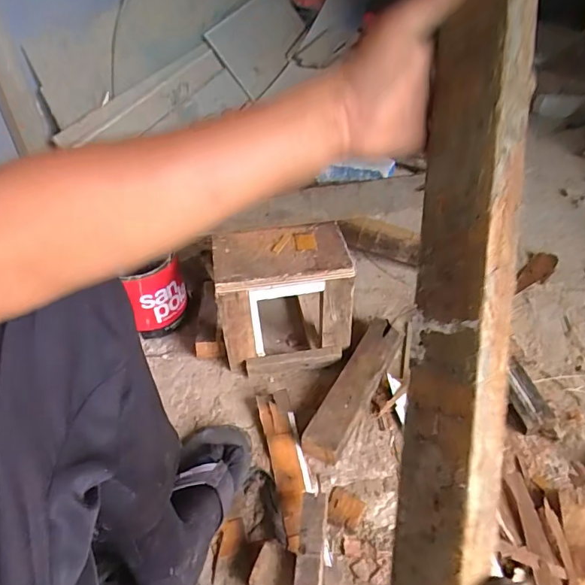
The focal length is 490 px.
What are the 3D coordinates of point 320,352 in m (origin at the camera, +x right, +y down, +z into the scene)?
(0.050, 0.107, 0.871)

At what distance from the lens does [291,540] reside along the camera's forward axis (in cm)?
69.9

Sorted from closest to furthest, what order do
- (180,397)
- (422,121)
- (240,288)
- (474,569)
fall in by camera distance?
1. (474,569)
2. (422,121)
3. (240,288)
4. (180,397)

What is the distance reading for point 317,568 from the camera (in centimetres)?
60.8

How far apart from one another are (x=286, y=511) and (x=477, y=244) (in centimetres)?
54.6

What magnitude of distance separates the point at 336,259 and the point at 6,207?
0.57m

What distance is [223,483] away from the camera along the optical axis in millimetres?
697

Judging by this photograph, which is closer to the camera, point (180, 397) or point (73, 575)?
point (73, 575)

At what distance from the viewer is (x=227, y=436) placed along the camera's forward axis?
76.4 cm

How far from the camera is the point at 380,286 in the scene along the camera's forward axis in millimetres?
1076

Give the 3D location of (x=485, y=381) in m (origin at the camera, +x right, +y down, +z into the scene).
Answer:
(0.126, 0.058, 0.319)

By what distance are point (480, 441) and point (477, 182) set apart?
0.568ft

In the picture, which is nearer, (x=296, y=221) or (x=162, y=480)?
(x=162, y=480)

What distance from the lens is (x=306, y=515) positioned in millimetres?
664

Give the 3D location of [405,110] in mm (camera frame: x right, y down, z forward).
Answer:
(88, -140, 379)

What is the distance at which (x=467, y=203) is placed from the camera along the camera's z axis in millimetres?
340

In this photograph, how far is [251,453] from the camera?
2.480ft

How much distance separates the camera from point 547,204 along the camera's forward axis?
1318 mm

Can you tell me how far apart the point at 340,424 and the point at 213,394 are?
23.8 centimetres

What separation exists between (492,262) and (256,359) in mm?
600

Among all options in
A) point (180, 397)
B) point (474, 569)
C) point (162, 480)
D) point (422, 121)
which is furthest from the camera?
point (180, 397)

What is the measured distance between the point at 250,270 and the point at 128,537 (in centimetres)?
40.7

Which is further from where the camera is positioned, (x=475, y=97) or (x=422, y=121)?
(x=422, y=121)
